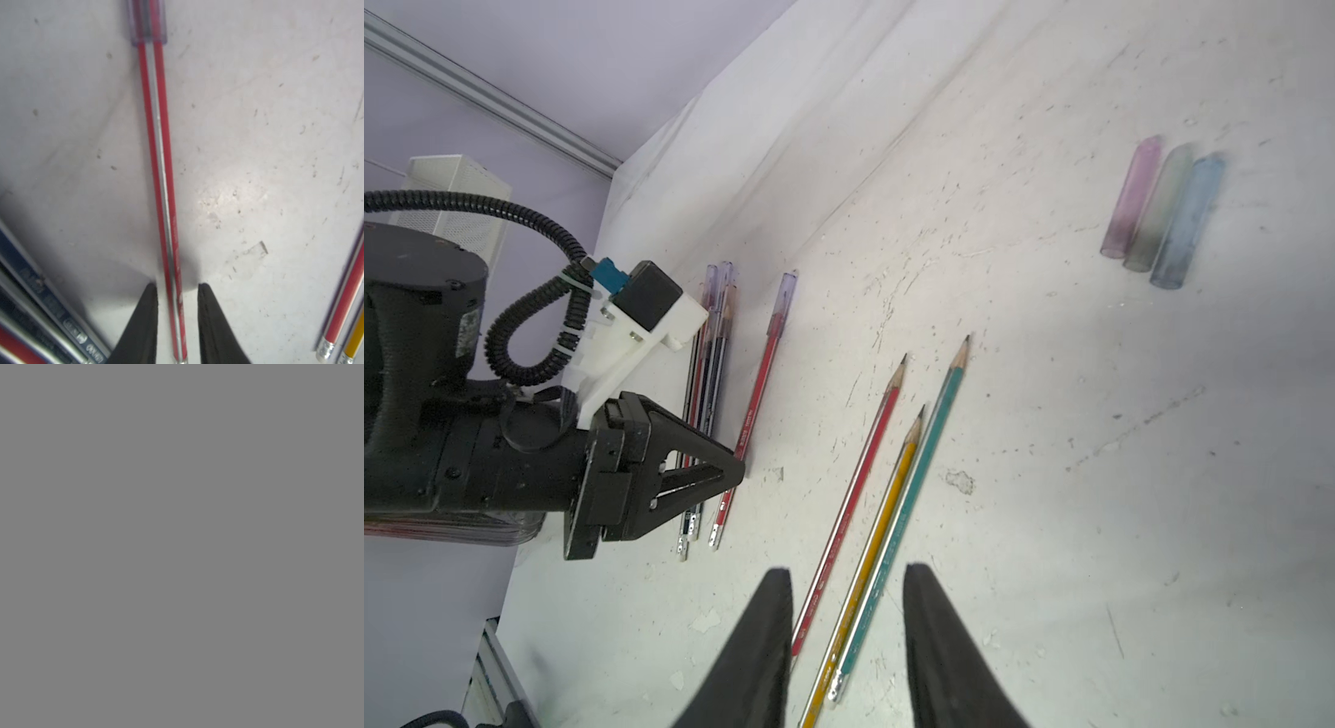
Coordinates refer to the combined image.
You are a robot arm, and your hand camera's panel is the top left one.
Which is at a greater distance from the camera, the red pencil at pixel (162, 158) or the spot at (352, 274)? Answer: the spot at (352, 274)
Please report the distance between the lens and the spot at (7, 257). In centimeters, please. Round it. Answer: ~7 cm
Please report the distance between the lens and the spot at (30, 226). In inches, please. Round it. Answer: ~3 in
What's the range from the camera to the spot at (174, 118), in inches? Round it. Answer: ~3 in
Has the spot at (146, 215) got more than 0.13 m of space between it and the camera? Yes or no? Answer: no
